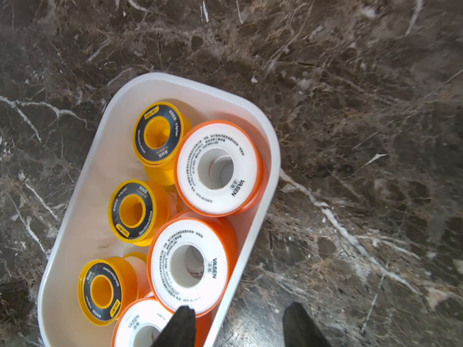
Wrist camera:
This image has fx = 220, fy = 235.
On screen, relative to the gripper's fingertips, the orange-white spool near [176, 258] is higher.
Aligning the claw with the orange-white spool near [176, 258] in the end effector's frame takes 0.05 meters left and 0.04 meters down.
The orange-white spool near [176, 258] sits 0.10 meters from the gripper's fingertips.
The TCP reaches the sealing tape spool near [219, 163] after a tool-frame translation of 0.02 meters left, 0.03 meters up and 0.11 meters forward.
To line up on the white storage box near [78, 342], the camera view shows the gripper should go down.
